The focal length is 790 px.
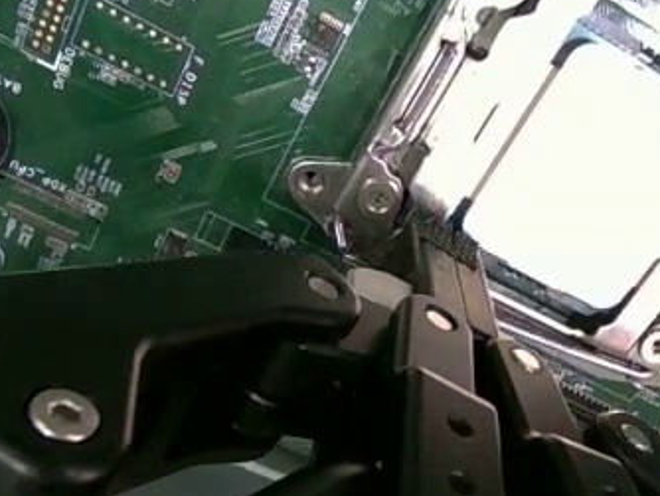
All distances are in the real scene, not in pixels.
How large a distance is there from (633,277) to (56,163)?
11.7 cm

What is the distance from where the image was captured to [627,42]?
0.141m

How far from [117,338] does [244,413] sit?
0.028 m

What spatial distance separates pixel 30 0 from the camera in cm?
14.5

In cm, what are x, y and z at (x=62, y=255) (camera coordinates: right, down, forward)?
(-5.5, 0.2, 16.5)

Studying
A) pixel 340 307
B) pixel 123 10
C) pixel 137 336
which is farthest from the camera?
pixel 123 10

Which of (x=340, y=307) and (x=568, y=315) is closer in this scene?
(x=340, y=307)

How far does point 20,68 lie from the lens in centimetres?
15.0

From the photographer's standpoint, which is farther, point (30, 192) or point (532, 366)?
point (30, 192)

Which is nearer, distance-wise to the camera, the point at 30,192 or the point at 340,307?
the point at 340,307

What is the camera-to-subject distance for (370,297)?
4.95 inches

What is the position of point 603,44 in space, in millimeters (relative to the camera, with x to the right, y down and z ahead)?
(48, -35, 137)

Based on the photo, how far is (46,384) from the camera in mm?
77

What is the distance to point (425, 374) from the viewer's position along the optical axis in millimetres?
100

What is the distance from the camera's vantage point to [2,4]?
5.71 inches

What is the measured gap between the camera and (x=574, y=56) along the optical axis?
13.8cm

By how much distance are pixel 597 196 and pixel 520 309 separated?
0.028m

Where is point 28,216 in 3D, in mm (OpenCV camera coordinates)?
(-60, -6, 161)

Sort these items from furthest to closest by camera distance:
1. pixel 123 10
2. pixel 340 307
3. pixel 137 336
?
pixel 123 10, pixel 340 307, pixel 137 336

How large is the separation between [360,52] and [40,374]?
0.297ft

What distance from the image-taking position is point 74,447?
0.233 ft

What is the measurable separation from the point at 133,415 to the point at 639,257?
0.112 meters

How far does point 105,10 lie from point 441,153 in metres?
0.065
